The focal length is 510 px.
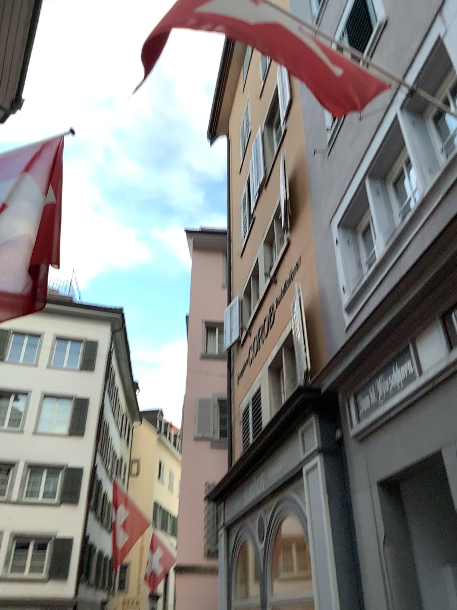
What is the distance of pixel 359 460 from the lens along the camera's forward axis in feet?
15.0

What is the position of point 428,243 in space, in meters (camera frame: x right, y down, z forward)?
(1.34, -0.37, 3.39)

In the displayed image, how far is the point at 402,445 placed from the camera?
4.03m

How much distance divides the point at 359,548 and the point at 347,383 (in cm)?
141

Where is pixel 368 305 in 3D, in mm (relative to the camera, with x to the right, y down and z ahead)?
(1169, 51, 4188)

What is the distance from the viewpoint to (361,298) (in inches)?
183

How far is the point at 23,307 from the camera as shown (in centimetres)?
339

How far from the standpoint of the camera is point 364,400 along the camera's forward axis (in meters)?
4.58

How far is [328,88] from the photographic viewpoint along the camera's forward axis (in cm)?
213

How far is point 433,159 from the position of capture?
13.4ft

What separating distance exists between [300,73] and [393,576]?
150 inches

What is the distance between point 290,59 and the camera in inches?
83.4

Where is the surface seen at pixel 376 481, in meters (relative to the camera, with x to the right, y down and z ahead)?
(1.27, 1.56, 4.34)

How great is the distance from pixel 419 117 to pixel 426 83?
286mm

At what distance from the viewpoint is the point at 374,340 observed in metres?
4.32
